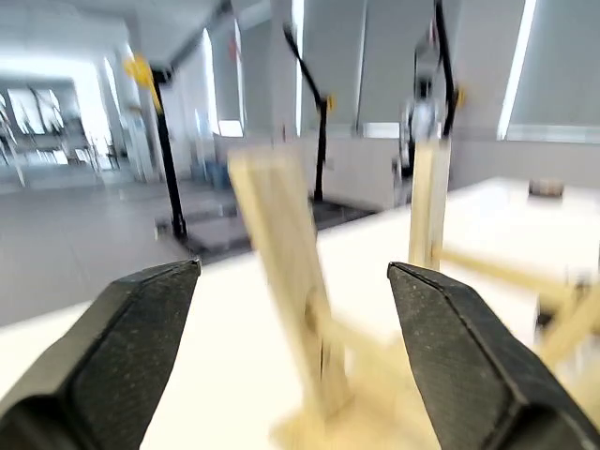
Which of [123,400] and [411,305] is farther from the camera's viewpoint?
[411,305]

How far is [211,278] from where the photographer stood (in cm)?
48.4

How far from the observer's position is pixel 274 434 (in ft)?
0.78

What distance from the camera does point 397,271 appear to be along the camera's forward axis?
0.307ft

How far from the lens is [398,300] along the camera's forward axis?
0.09 m

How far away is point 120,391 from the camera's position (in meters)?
0.06

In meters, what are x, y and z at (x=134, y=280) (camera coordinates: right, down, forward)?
(-0.040, 0.008, 0.070)

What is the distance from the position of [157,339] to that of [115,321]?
1.6 centimetres

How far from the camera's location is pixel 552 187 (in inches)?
39.10

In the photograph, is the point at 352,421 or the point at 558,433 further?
the point at 352,421

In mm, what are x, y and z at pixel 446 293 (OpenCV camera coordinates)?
(36, 12, 69)

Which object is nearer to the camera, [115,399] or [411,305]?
[115,399]

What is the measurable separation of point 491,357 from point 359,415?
0.21 meters

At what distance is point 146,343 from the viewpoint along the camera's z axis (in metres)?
0.07

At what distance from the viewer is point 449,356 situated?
0.210ft

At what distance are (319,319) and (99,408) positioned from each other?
14.5 centimetres

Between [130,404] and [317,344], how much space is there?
0.500 ft
